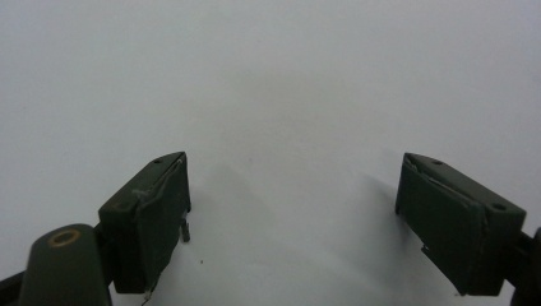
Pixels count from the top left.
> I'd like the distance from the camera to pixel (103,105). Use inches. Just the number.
4.9
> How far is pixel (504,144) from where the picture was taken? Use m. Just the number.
0.121
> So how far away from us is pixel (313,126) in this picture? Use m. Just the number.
0.121
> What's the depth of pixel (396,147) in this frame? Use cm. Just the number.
11.7
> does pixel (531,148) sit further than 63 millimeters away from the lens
yep
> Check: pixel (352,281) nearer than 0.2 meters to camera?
yep
